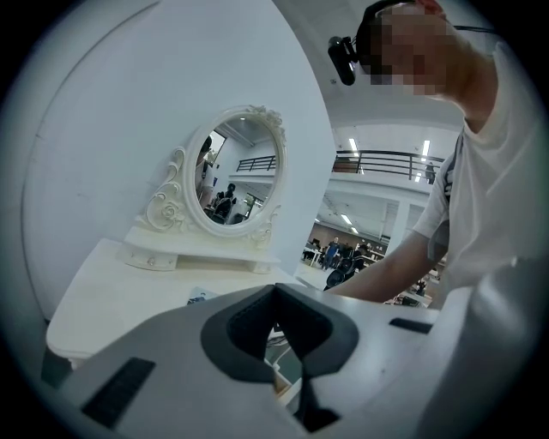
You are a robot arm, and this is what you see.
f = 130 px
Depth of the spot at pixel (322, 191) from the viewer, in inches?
47.2in

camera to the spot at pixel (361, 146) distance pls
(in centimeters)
383.6cm

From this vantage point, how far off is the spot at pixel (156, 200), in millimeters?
368mm

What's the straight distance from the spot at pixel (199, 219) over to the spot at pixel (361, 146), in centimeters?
554.7cm

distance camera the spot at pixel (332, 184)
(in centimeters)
306.8cm

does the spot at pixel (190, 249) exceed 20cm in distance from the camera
yep

